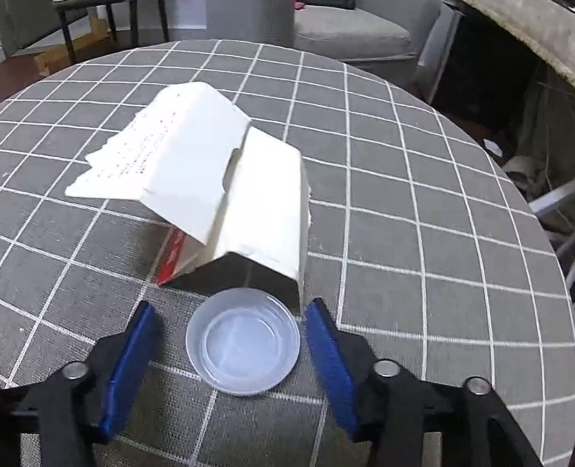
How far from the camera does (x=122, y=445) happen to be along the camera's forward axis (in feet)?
0.290

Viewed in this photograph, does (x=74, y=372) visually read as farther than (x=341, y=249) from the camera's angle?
No

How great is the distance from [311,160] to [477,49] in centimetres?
138.5

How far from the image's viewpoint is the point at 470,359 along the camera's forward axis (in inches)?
4.99

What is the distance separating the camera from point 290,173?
13.8 cm

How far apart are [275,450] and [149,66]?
29.0cm

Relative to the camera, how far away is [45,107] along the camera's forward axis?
19.8 cm

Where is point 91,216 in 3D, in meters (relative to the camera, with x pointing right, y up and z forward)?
(-0.098, 0.008, 0.144)

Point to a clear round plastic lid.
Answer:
[244,342]

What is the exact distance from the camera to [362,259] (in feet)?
0.499

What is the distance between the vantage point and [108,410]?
6.0 centimetres

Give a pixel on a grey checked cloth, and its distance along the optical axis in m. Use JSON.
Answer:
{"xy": [420, 191], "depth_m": 0.187}

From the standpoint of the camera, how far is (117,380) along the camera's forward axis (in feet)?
0.227

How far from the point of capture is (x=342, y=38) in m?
0.801

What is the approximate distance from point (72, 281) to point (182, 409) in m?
0.075

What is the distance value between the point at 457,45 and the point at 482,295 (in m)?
1.364

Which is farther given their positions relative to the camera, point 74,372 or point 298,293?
point 298,293

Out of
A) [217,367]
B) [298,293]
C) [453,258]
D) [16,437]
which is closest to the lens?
[16,437]

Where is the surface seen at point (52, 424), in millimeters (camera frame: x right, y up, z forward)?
(-47, -42, 48)
